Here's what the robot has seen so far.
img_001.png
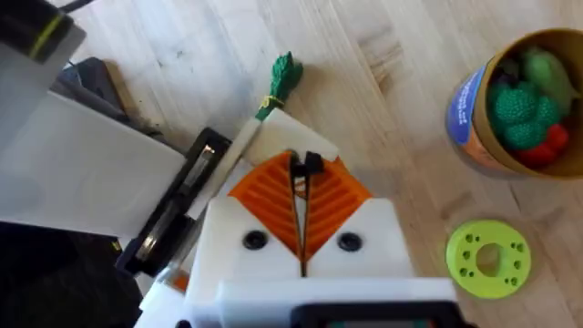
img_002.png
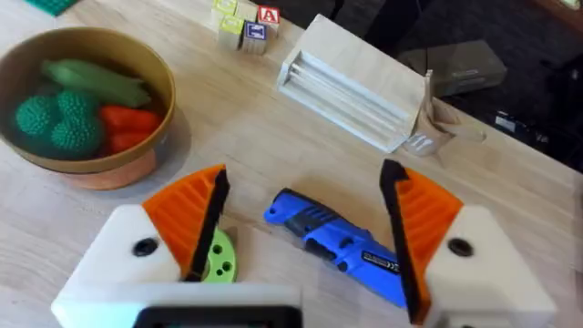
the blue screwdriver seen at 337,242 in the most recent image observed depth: 34.2 cm.
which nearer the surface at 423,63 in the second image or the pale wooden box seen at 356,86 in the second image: The pale wooden box seen at 356,86 in the second image.
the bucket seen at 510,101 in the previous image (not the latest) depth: 30.3 cm.
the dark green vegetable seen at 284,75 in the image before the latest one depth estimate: 38.7 cm.
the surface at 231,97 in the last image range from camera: 43.6 cm.
